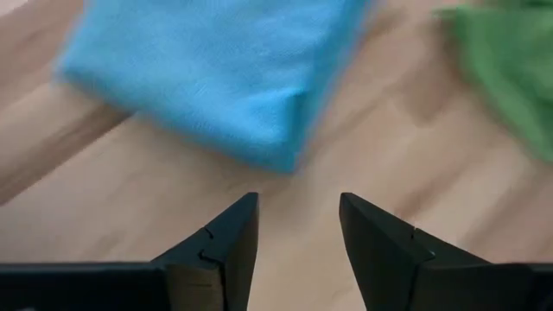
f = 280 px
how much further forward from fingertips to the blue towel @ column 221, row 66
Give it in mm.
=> 95 millimetres
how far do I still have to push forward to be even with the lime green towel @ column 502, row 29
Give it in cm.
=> 12.5 centimetres
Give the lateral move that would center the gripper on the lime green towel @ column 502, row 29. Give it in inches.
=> right by 6.0 inches
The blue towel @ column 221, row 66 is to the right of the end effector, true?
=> no
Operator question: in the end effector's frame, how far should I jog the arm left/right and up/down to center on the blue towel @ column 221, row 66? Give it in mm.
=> left by 48 millimetres, up by 49 millimetres
